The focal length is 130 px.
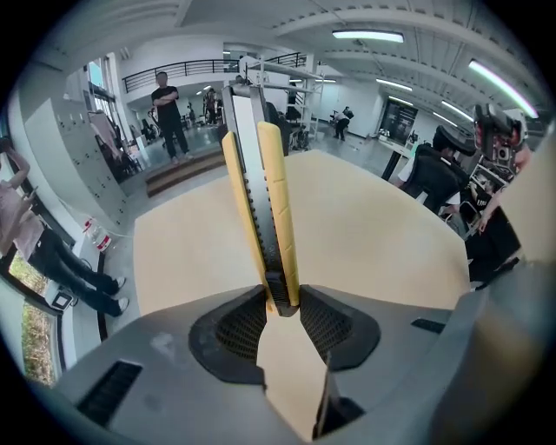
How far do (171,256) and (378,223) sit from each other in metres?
0.61

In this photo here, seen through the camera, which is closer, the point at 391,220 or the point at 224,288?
the point at 224,288

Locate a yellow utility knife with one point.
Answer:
[265,201]

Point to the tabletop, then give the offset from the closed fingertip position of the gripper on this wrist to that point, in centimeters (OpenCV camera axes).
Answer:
(365, 235), offset (23.9, -1.6, 23.3)

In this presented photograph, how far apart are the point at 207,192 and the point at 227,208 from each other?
13.4 cm

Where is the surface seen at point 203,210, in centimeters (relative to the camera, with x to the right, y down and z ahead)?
(-24.6, -4.0, 38.8)

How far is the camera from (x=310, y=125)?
141.09 inches

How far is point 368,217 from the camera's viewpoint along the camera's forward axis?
1.276 ft

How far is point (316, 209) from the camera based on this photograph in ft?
1.33

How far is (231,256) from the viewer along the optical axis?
0.969 ft

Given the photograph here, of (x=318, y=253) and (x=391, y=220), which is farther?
(x=391, y=220)

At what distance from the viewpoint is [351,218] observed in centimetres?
38.4

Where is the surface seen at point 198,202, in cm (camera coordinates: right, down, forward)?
(-28.4, -7.3, 41.3)

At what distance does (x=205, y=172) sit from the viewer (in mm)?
2101

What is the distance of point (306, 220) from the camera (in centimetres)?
37.6

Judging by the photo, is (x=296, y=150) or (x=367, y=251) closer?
(x=367, y=251)

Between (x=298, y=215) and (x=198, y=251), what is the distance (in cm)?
29.1

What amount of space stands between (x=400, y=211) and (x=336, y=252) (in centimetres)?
37.1

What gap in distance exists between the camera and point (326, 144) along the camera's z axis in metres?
3.52
